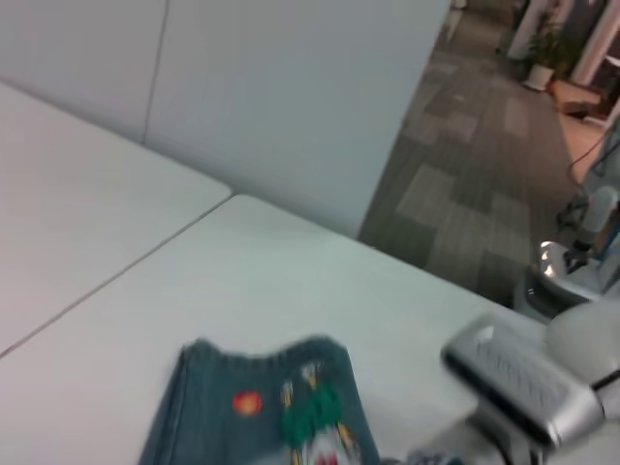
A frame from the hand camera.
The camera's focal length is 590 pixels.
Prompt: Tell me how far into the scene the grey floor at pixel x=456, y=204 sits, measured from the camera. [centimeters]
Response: Maybe 306 cm.

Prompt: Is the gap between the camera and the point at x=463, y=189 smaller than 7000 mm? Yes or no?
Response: yes

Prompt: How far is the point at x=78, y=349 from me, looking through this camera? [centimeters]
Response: The point at x=78, y=349 sits about 55 cm away.

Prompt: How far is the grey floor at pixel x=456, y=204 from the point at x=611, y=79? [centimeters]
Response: ~432 cm

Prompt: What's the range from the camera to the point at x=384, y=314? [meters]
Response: Looks like 0.74 m.

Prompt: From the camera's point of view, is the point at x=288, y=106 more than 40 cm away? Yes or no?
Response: yes

